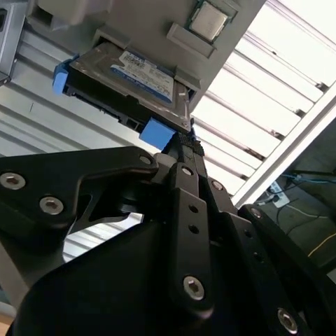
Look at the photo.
Operator: Can you estimate how far the disk at (129,73) is from the surface at (332,300)?
Robot: about 21.6 centimeters
Operator: Measure the surface at (10,151) to the surface at (267,248), straight line.
Robot: about 42.0 centimeters
Operator: Please determine how far apart the surface at (297,232) and the surface at (213,199) are.
Robot: about 169.1 centimeters
Operator: Are the camera and the surface at (297,232) more than 400 centimeters apart?
Robot: no
Operator: Not the pixel distance, the real one: how far is the surface at (161,61) from the surface at (195,75)?
Robot: about 4.4 centimeters
Operator: the depth at the disk at (129,73)?
Robot: about 24.1 centimeters
Operator: Tell me the distance from the camera to the surface at (10,151).
Robot: about 41.6 centimeters
Operator: What depth does the camera see the surface at (161,61) at?
Robot: about 32.9 centimeters
